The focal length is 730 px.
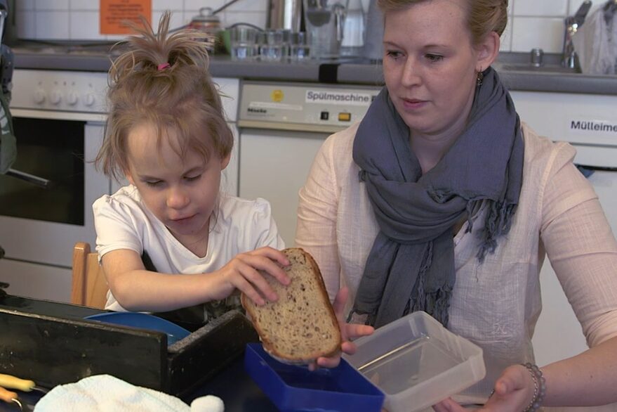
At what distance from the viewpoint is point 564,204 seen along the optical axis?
1.15 meters

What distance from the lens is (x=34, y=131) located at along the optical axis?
2529mm

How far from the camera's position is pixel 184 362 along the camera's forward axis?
75 centimetres

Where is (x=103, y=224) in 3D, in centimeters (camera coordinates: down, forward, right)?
(3, 115, -32)

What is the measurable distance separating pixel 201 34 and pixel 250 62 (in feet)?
3.27

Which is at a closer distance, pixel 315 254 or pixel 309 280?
pixel 309 280

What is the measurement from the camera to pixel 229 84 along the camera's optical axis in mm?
2201

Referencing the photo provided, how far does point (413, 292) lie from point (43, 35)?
2.46m

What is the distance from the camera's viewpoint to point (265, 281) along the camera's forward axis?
85 centimetres

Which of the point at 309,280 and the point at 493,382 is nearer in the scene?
the point at 309,280

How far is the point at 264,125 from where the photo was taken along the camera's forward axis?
2170 millimetres

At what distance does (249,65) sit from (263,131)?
0.67 ft

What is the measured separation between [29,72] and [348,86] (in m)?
1.11

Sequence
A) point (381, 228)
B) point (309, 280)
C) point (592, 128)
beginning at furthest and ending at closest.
point (592, 128), point (381, 228), point (309, 280)

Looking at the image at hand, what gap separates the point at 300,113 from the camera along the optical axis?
213 centimetres

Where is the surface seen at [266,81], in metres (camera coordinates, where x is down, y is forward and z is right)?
(-0.37, 2.17, -0.13)

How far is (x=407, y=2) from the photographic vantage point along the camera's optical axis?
44.6 inches

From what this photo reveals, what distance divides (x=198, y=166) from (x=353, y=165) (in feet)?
1.13

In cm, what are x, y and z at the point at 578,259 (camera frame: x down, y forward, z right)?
(8, 110, 41)

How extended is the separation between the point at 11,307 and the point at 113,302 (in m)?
0.38

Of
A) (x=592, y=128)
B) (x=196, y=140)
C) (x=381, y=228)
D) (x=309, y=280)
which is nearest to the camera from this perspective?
(x=309, y=280)

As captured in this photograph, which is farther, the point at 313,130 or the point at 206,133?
the point at 313,130

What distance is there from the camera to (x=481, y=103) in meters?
1.23
